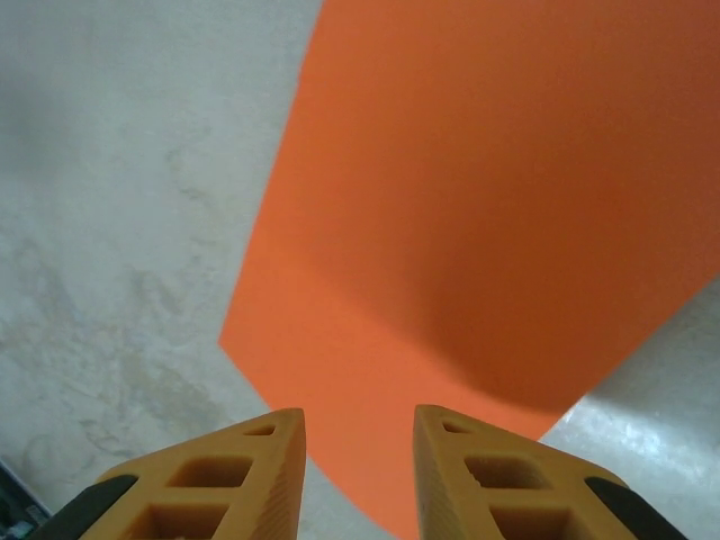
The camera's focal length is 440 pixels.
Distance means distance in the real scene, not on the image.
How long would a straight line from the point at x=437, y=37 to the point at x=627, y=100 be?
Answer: Roughly 3.9 cm.
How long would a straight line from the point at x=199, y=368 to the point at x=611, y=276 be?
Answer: Roughly 15.0 cm.
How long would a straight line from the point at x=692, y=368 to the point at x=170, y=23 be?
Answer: Roughly 16.0 cm.
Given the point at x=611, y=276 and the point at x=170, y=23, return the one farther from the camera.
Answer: The point at x=170, y=23.
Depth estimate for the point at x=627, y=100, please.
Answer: Roughly 7.9 cm.
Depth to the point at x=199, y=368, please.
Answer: Roughly 17.7 cm.
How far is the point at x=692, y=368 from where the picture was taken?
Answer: Roughly 8.6 cm.
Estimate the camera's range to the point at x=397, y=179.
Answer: Roughly 10.7 cm.
